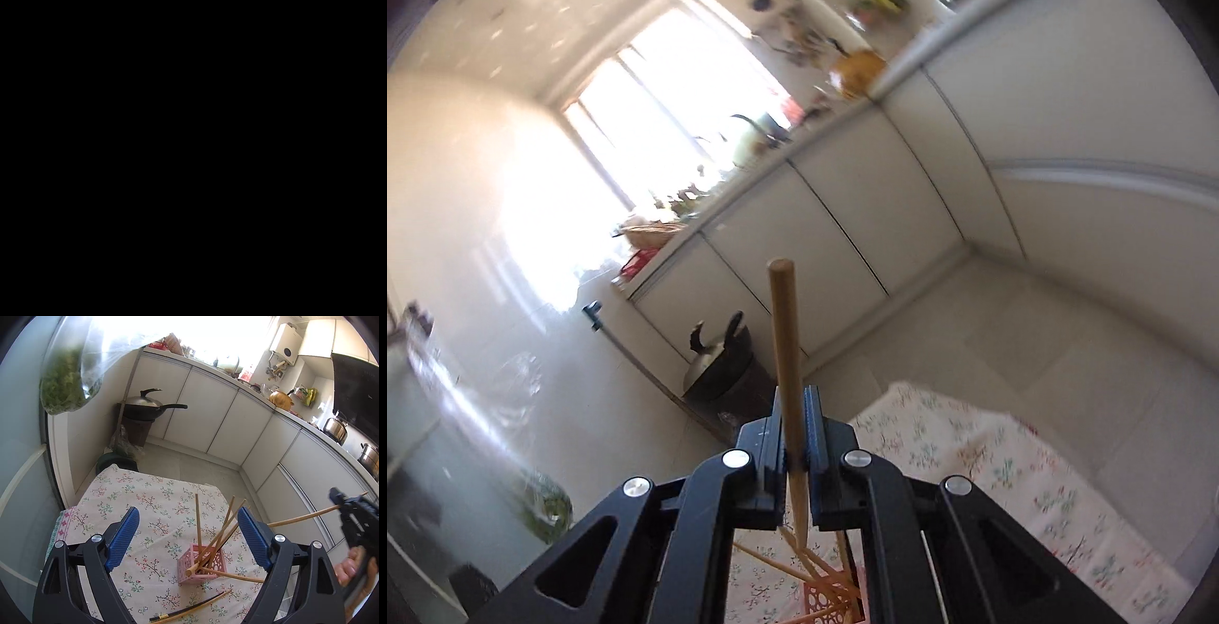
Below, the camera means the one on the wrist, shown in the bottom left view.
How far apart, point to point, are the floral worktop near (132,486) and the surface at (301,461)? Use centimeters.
The distance of the floral worktop near (132,486) from the surface at (301,461) is about 96.3cm.

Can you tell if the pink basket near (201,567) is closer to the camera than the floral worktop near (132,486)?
Yes

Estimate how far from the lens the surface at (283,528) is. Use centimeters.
From the viewpoint of this photo, the surface at (283,528) is 74.5cm away.

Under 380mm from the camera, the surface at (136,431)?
No

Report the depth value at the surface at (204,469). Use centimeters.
The surface at (204,469) lies at roughly 125.9cm from the camera.

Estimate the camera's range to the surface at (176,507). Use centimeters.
Relative to the camera, the surface at (176,507) sits at a depth of 45.6cm.

